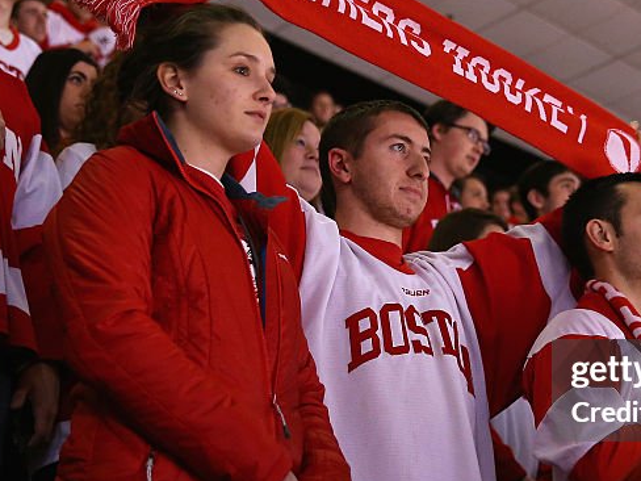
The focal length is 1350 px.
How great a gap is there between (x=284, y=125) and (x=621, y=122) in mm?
908

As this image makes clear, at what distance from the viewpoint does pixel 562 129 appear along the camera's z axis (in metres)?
3.41

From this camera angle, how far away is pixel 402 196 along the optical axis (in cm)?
274

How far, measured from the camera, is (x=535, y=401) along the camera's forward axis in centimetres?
249

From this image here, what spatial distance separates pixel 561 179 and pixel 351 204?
1.91m

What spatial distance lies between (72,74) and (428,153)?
1.03 meters

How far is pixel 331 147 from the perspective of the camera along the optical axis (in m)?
2.89

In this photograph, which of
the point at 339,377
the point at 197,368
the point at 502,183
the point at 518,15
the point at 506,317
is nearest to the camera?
the point at 197,368

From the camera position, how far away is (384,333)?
7.87 ft

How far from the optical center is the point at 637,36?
7969 mm

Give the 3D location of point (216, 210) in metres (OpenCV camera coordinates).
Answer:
(-0.16, -0.05, 2.09)

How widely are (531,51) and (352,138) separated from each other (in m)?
5.60

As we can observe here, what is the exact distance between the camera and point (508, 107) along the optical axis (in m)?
3.35

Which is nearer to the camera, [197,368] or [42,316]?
[197,368]

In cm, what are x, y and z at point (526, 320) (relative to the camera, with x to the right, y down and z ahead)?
(43, 17, 279)

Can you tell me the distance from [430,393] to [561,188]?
229 centimetres

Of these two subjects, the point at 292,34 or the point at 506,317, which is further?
the point at 292,34

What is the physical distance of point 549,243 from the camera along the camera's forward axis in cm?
303

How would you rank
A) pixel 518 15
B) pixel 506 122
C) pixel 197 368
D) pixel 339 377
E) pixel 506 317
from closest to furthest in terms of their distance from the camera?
pixel 197 368, pixel 339 377, pixel 506 317, pixel 506 122, pixel 518 15

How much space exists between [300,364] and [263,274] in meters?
0.17

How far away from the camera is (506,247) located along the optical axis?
293 centimetres

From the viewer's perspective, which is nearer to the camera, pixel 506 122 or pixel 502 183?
pixel 506 122

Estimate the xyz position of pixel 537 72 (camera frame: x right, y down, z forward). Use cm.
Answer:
(56, -44, 348)
